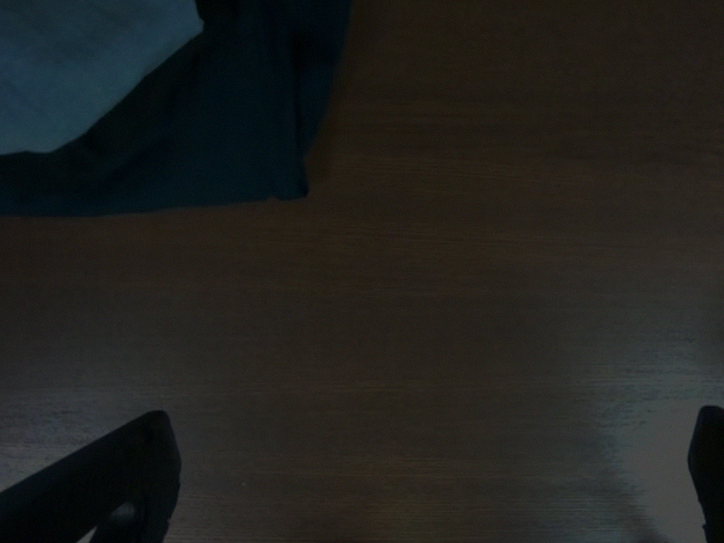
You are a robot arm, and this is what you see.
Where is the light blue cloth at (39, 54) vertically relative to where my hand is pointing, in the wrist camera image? Offset is 48 millimetres up.
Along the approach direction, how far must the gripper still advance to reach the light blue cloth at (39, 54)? That'd be 174 millimetres.
